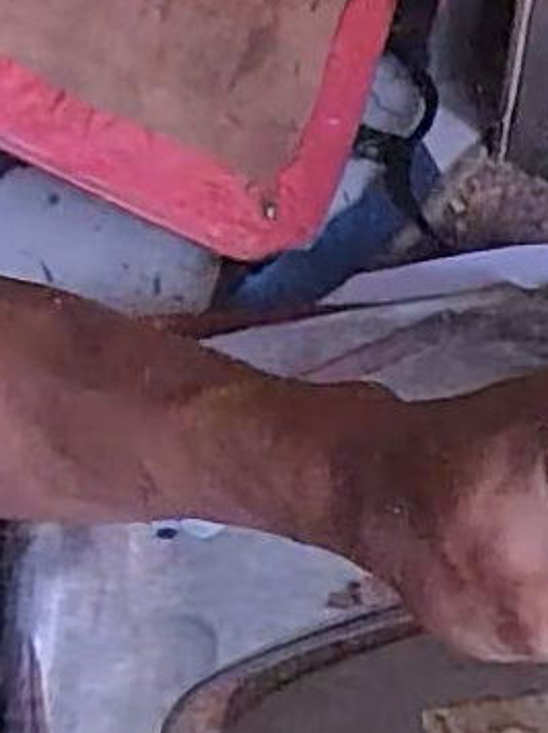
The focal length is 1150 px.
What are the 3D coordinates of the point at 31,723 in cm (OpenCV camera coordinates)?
(-11.9, 17.3, 60.6)

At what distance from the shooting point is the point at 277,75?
77.4cm

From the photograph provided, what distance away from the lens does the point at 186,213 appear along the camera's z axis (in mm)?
747

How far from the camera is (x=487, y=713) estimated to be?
369mm

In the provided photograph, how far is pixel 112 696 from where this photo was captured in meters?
0.636

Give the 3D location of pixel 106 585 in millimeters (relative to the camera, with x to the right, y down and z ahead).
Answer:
(-90, 115, 648)

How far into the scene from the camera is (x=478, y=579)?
0.272m

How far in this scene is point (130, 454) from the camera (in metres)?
0.344

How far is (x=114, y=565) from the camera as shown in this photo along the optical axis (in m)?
0.653

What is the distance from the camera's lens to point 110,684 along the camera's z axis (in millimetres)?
637

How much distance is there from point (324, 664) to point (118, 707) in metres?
0.239

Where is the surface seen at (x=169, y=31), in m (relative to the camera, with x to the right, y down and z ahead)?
(-0.068, -0.218, 0.727)

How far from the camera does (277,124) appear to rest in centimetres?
77.1
